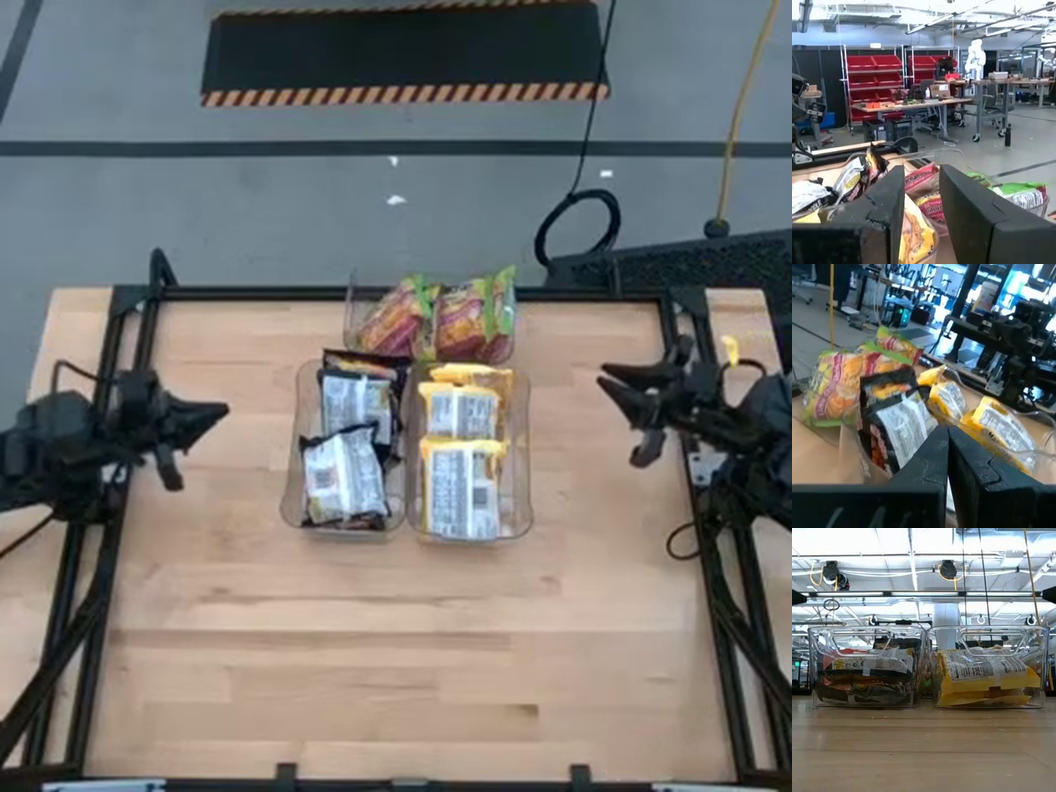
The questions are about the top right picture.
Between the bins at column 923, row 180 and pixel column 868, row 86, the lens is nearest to the bins at column 923, row 180.
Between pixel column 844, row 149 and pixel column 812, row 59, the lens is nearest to pixel column 844, row 149.
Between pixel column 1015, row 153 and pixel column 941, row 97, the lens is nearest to pixel column 1015, row 153.
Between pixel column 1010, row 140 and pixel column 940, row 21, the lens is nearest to pixel column 1010, row 140.
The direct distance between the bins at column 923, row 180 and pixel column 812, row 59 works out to four hundred sixty-five centimetres.
